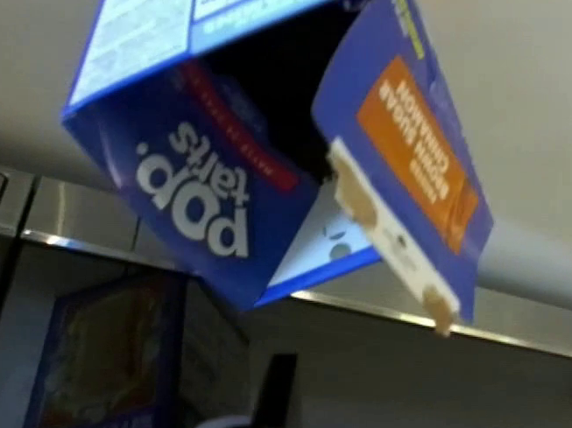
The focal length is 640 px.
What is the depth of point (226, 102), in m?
0.220
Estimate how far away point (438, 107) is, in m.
0.183
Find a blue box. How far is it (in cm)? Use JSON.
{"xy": [260, 114], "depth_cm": 23.2}
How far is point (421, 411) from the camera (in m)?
0.502
